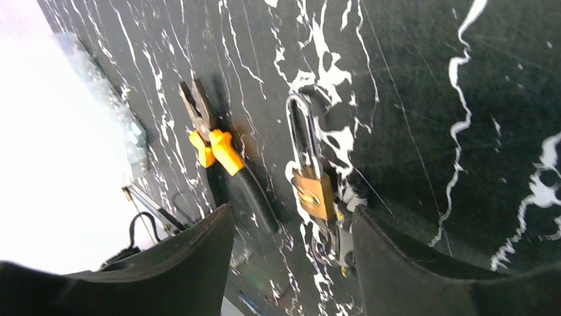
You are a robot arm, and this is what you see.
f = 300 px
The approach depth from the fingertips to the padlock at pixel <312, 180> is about 3 centimeters.
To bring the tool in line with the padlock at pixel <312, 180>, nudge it right.
